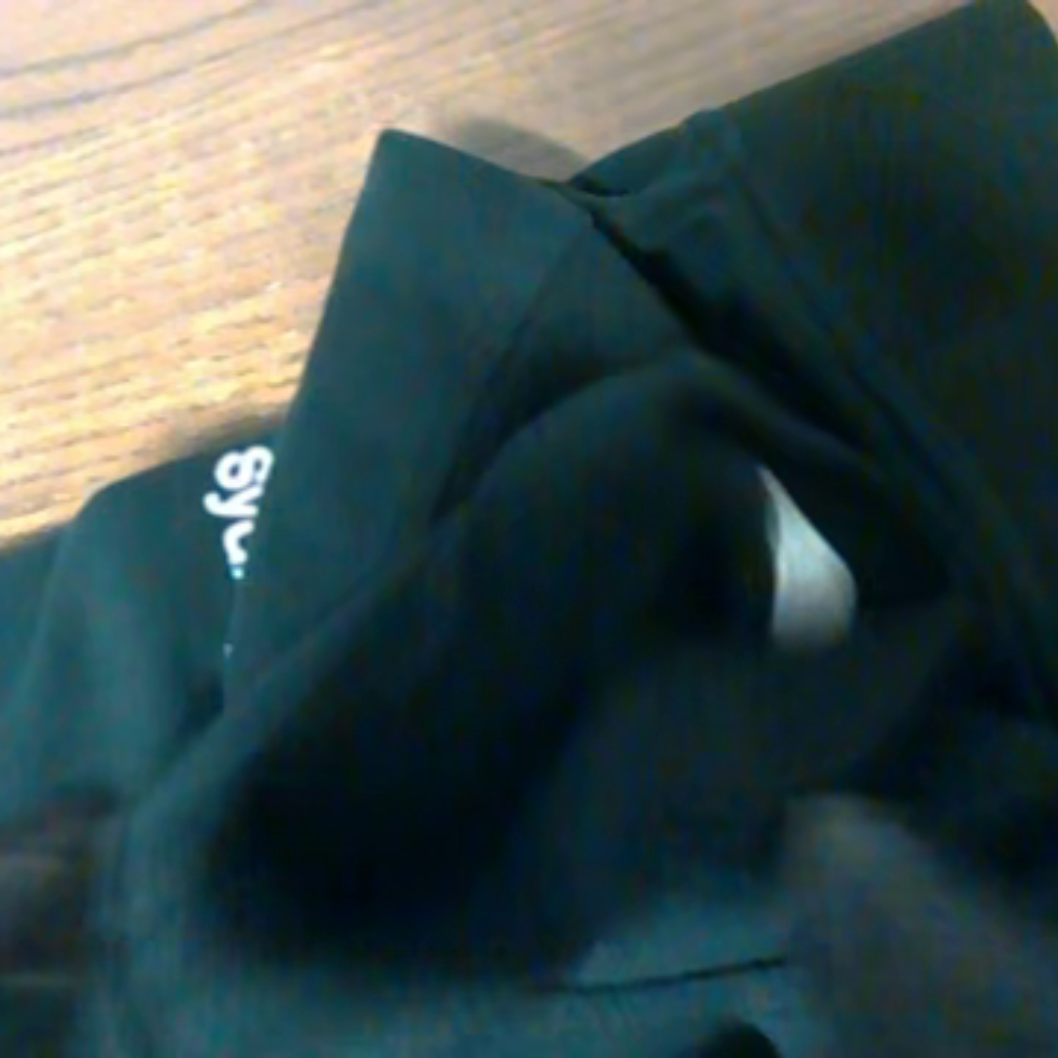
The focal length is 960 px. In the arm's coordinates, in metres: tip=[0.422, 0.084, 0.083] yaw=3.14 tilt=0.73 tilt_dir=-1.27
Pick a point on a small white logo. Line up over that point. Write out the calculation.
Small white logo: pixel (245, 465)
Going straight down, the gripper lands at: (553, 838)
Offset right in the picture ≈ -0.059 m
Offset up in the picture ≈ 0.068 m
Picture right, in the arm's axes = (cos(yaw), sin(yaw)) = (cos(3.14), sin(3.14)) = (-1.000, 0.002)
Picture up, in the arm's axes = (-sin(yaw), cos(yaw)) = (-0.002, -1.000)
Move = offset right * picture right + offset up * picture up = -0.059 * (-1.000, 0.002) + 0.068 * (-0.002, -1.000) = (0.059, -0.068) m
New position = tip + move = (0.422, 0.084) + (0.059, -0.068) = (0.481, 0.016) m
Length of the move = sqrt(0.059^2 + (-0.068)^2) = 0.090 m
Already lined up (within 0.02 m)? 0.090 >= 0.02, so no
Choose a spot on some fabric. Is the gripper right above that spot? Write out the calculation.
Fabric: pixel (389, 645)
Going straight down, the gripper lands at: (553, 838)
Offset right in the picture ≈ -0.024 m
Offset up in the picture ≈ 0.030 m
Picture right, in the arm's axes = (cos(yaw), sin(yaw)) = (cos(3.14), sin(3.14)) = (-1.000, 0.002)
Picture up, in the arm's axes = (-sin(yaw), cos(yaw)) = (-0.002, -1.000)
Move = offset right * picture right + offset up * picture up = -0.024 * (-1.000, 0.002) + 0.030 * (-0.002, -1.000) = (0.024, -0.030) m
New position = tip + move = (0.422, 0.084) + (0.024, -0.030) = (0.446, 0.054) m
Length of the move = sqrt(0.024^2 + (-0.030)^2) = 0.038 m
Lined up (within 0.02 m)? 0.038 >= 0.02, so no
